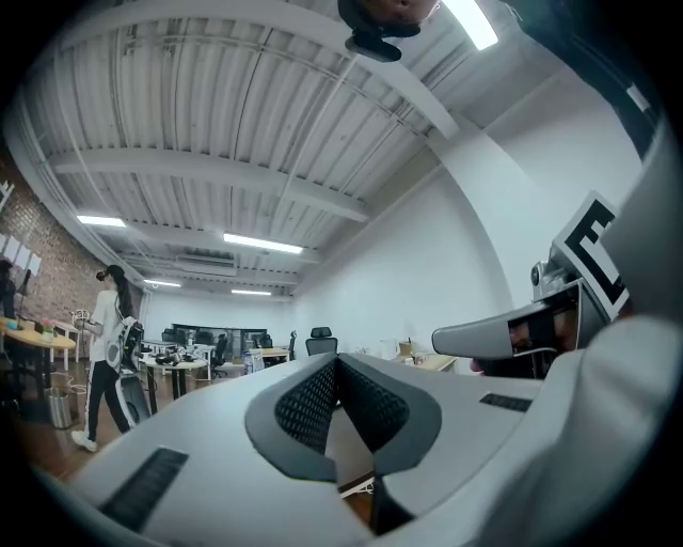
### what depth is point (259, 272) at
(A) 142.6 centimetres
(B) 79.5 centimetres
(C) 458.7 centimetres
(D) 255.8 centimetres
(C) 458.7 centimetres

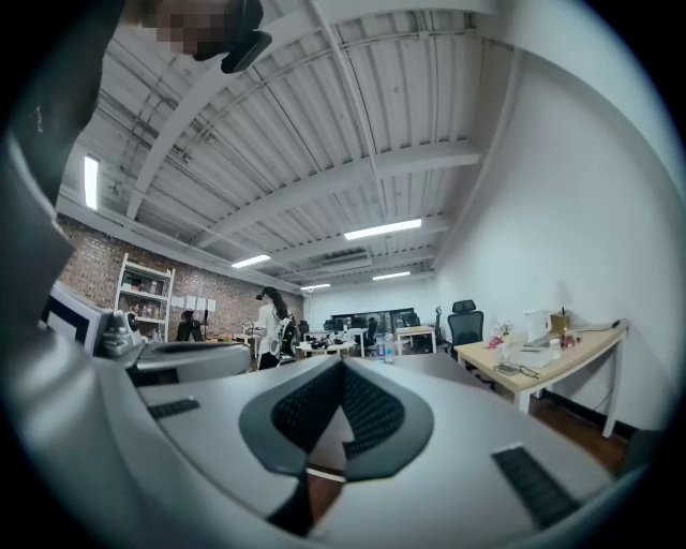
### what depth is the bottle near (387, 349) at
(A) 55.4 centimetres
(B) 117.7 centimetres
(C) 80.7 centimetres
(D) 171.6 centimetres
(B) 117.7 centimetres

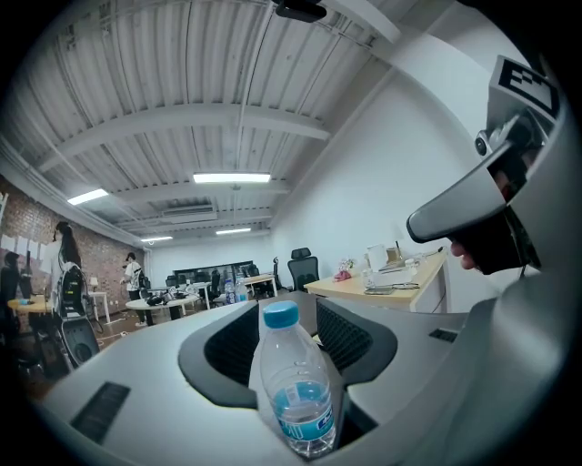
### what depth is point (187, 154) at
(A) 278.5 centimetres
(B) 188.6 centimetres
(B) 188.6 centimetres

